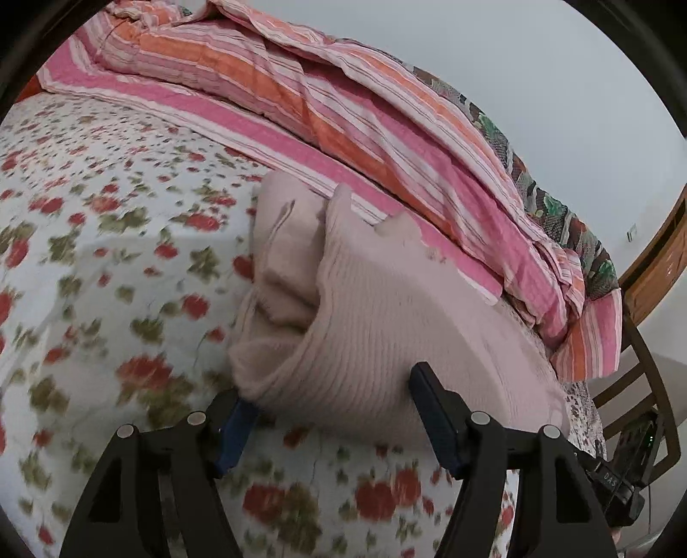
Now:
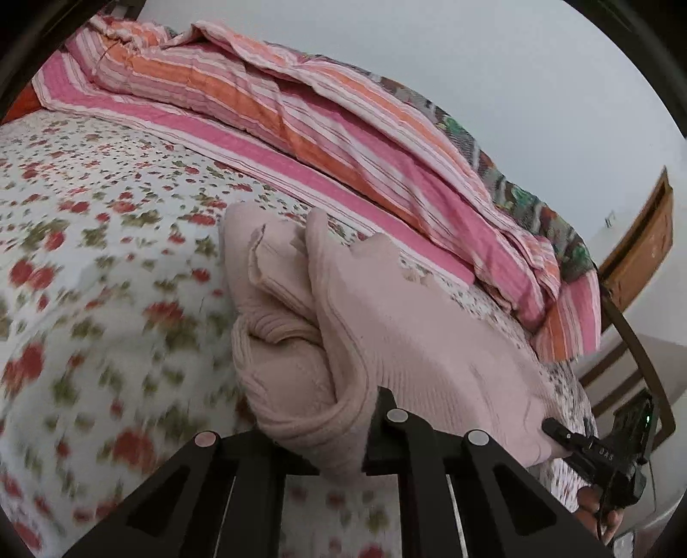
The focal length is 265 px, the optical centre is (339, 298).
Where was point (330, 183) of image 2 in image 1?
[357, 179]
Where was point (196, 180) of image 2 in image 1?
[200, 169]
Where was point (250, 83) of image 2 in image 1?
[271, 62]
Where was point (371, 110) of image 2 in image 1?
[406, 100]
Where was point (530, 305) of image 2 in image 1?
[554, 321]
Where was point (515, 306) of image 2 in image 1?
[539, 321]
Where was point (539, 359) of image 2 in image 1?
[558, 377]
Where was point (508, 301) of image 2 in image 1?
[533, 316]
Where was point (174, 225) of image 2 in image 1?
[165, 231]
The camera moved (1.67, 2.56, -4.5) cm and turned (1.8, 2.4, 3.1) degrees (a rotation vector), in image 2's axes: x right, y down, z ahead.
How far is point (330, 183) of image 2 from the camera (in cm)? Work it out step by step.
In image 1: (357, 179)
Lens distortion: too large to triangulate
Depth by eye ≈ 40.8 cm
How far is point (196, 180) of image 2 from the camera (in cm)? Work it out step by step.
In image 1: (200, 169)
Lens distortion: too large to triangulate
Depth by eye ≈ 23.4 cm
